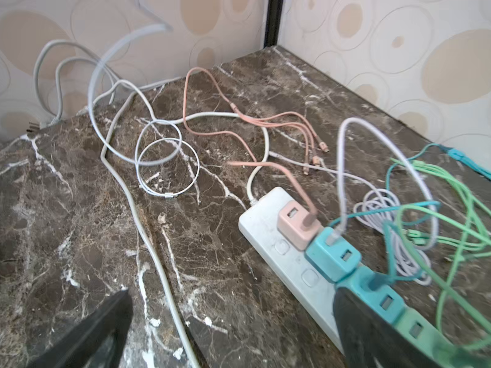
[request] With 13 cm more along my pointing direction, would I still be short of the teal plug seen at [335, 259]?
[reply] nope
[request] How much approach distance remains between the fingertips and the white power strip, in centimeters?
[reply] 8.6 cm
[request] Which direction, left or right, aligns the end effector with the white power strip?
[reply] right
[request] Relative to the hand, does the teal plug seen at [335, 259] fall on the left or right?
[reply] right
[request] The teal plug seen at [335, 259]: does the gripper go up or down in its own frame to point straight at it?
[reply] down
